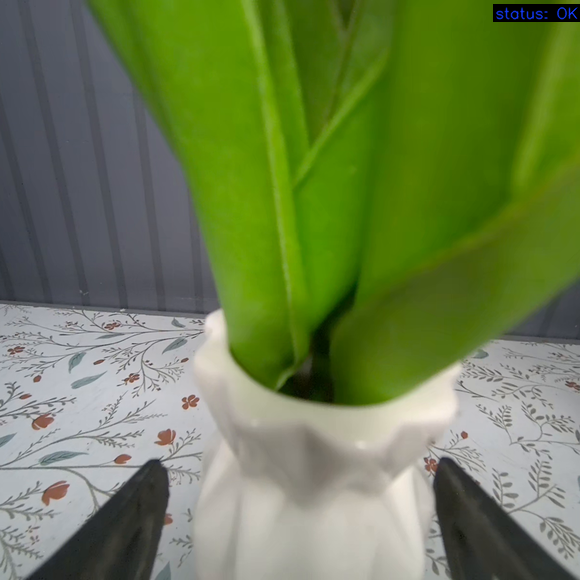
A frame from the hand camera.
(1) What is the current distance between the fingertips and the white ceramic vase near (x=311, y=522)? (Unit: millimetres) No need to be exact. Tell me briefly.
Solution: The fingertips are 40 mm from the white ceramic vase near (x=311, y=522).
